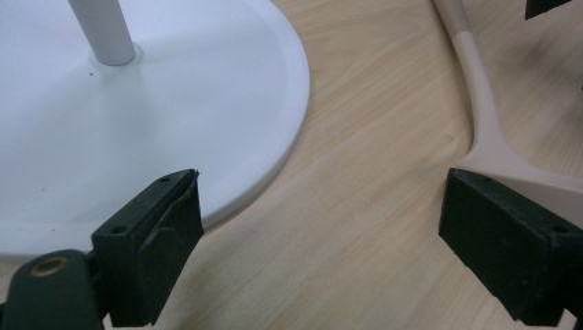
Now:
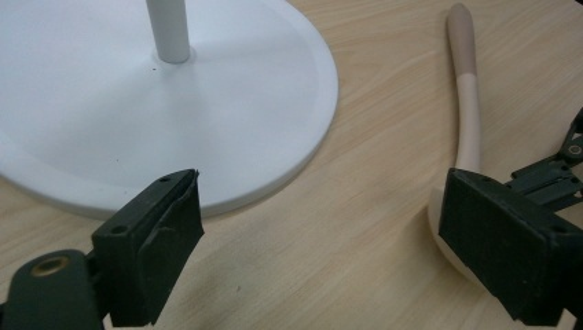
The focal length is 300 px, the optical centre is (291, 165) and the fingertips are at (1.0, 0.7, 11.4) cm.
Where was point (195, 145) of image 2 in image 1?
[145, 160]
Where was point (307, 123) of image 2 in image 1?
[275, 124]
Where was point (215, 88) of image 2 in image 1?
[165, 92]
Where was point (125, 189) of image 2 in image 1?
[54, 226]
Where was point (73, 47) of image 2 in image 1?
out of view
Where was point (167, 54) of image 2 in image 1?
[105, 56]
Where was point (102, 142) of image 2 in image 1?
[28, 167]
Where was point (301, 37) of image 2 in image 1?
[265, 25]
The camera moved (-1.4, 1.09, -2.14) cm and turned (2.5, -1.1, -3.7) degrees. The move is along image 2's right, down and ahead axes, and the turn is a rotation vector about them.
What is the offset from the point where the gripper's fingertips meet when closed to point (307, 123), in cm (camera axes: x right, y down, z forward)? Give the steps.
Match in image 1: (275, 124)
Lens distortion: small
With the camera's turn undone = (275, 124) rotated by (-2.5, 1.1, 3.7) degrees = (283, 137)
Shift in x = 283 - 307 = -24 px
Pixels from centre = 283 - 291 = -8 px
Depth = (focal length · move right - pixels from centre · move ahead) / shift = (300 · (-1.4) - (-8) · (-2.14)) / (-24) = (-420 - 17.12) / (-24) = -437.12 / (-24) = 18.2 cm
Right of the camera = (x - centre x) · depth / focal length = (307 - 291) · 18.2 / 300 = 1.0 cm
Down from the camera = (y - centre y) · depth / focal length = (123 - 165) · 18.2 / 300 = -2.5 cm
From the fingertips = (right, down, depth) - fingertips = (1.0, -2.5, 18.2) - (1.0, 0.7, 11.4) = (0.0, -3.2, 6.8) cm
Between the fingers? no
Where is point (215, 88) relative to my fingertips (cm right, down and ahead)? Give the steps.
Match in image 1: (165, 92)
Lens distortion: small
With the camera's turn undone = (165, 92) rotated by (-2.5, 1.1, 3.7) degrees = (177, 99)
Shift in x = 177 - 215 = -38 px
Pixels from centre = 177 - 291 = -114 px
Depth = (focal length · move right - pixels from centre · move ahead) / shift = (300 · (-1.4) - (-114) · (-2.14)) / (-38) = (-420 - 243.96) / (-38) = -663.96 / (-38) = 17.5 cm
Right of the camera = (x - centre x) · depth / focal length = (215 - 291) · 17.5 / 300 = -4.4 cm
Down from the camera = (y - centre y) · depth / focal length = (88 - 165) · 17.5 / 300 = -4.5 cm
From the fingertips = (right, down, depth) - fingertips = (-4.4, -4.5, 17.5) - (1.0, 0.7, 11.4) = (-5.4, -5.2, 6.1) cm
Between the fingers? no
